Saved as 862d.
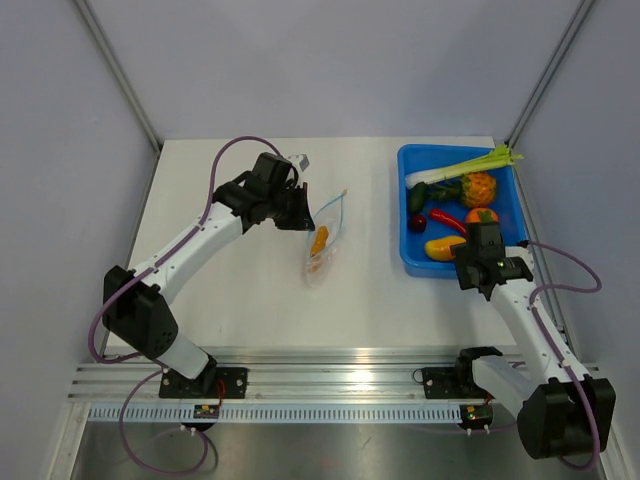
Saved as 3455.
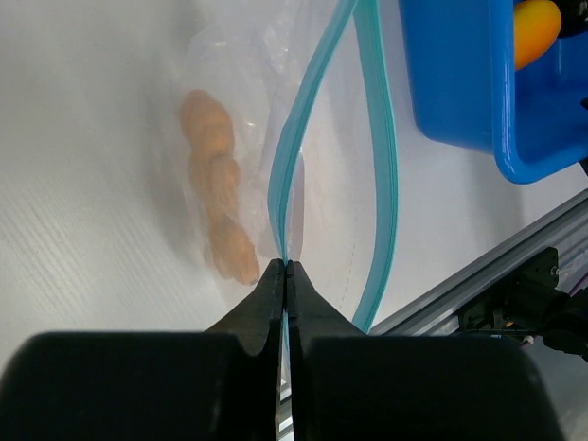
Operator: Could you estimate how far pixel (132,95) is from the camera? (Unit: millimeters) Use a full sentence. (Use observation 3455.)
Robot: Pixel (132,95) has a depth from the camera of 273 millimeters.
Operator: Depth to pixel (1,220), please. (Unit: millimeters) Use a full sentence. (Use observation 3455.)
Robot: Seen from the camera, pixel (1,220) lies at a depth of 255 millimeters.
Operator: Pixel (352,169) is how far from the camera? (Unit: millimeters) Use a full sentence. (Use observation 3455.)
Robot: The depth of pixel (352,169) is 369 millimeters.
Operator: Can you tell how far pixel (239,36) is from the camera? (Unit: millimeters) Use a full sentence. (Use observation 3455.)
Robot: Along the camera's viewing axis, pixel (239,36) is 295 millimeters out.
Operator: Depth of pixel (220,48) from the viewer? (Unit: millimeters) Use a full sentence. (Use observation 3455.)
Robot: The depth of pixel (220,48) is 291 millimeters.
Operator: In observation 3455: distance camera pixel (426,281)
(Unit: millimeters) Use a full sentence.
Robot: The estimated depth of pixel (426,281) from the camera is 453 millimeters.
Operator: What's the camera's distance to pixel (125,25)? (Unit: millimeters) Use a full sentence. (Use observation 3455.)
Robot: The camera sees pixel (125,25) at a depth of 261 millimeters.
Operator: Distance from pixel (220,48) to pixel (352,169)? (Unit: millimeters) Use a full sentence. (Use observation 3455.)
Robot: The direct distance between pixel (352,169) and pixel (220,48) works out to 164 millimeters.
